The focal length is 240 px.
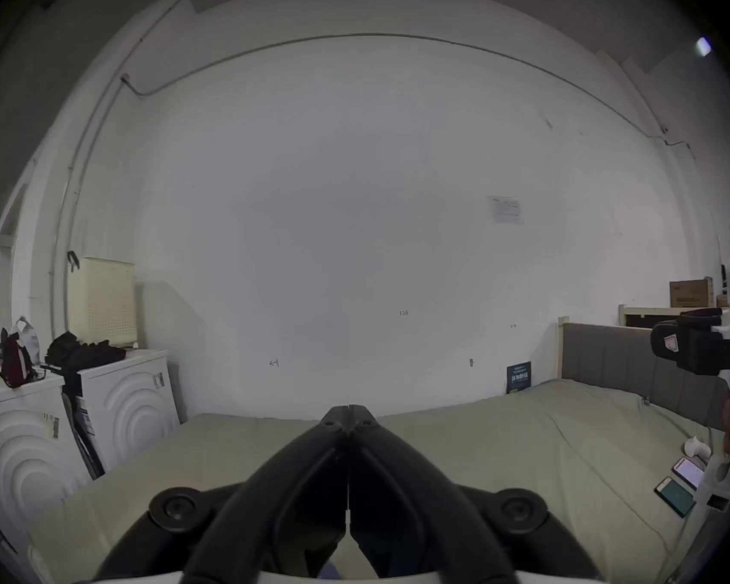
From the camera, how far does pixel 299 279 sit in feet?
3.744

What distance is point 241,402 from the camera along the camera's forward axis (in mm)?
1091

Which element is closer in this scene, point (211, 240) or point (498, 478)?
point (498, 478)

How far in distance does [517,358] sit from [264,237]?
1490 millimetres

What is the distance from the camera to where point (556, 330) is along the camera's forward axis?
1.145 m

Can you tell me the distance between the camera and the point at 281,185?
116.6 centimetres

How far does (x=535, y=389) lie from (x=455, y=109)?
171.5 cm

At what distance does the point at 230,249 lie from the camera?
1.139 m

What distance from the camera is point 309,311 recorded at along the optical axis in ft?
3.718

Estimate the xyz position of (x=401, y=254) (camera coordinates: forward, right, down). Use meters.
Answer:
(1.160, 0.177, -0.181)

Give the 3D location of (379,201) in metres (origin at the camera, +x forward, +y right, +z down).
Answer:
(1.172, 0.075, -0.453)

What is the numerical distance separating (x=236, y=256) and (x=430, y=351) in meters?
1.090

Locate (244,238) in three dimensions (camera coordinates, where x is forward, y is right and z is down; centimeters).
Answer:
(114.4, -62.2, -28.3)

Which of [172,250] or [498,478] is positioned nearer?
[498,478]

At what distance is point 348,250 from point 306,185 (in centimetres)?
42.1

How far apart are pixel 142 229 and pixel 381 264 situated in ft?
5.145

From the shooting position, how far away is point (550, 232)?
1.199 metres

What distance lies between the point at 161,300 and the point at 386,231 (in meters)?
1.353

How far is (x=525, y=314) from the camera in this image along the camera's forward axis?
1.157m

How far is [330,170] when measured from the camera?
117.6 centimetres

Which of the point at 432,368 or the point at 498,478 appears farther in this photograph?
the point at 432,368
